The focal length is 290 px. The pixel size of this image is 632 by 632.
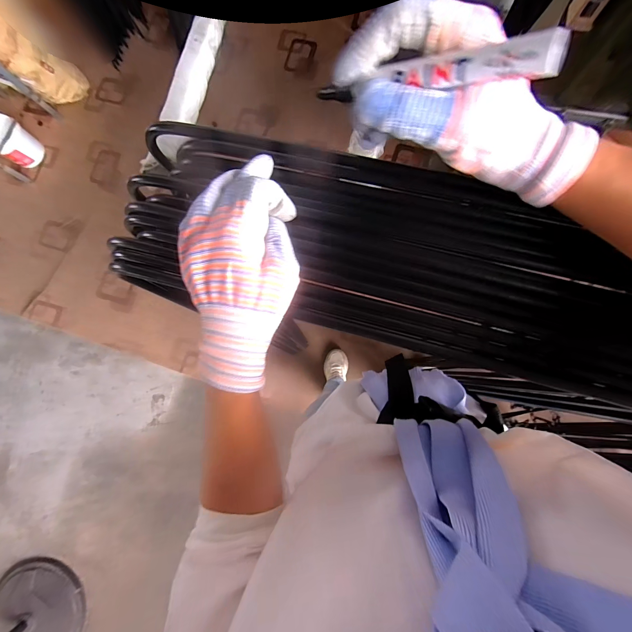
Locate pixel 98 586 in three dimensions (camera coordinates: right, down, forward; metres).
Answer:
(-0.953, 1.185, 1.259)

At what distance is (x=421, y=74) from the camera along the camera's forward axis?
0.150 meters

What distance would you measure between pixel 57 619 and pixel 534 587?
78.31 inches

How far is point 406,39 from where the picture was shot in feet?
0.490

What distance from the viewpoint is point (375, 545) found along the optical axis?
190mm

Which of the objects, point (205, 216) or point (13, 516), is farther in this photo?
point (13, 516)

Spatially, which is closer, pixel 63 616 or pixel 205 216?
pixel 205 216

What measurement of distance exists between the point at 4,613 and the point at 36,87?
2322mm

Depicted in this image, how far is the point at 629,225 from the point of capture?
0.561 feet

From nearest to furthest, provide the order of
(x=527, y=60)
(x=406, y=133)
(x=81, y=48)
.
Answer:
(x=527, y=60) → (x=406, y=133) → (x=81, y=48)

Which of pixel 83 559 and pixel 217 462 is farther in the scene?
pixel 83 559

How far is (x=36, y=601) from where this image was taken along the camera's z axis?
1.212 m

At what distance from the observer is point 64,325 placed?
140.8 cm

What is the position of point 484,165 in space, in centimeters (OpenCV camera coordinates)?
(9.9, -8.9, 17.0)

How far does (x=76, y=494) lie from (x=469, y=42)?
74.54 inches

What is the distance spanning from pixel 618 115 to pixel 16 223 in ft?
7.823

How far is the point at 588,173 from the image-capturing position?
163 mm

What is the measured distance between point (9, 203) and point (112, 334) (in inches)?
36.67

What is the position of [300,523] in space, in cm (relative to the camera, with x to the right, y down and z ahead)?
(-1.2, 15.9, 22.0)

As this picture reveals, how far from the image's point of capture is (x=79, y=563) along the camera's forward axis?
1.227m

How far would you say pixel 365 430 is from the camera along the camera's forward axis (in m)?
0.301

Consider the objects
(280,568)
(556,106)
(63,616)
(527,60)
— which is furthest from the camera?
(63,616)

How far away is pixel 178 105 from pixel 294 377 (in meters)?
1.106
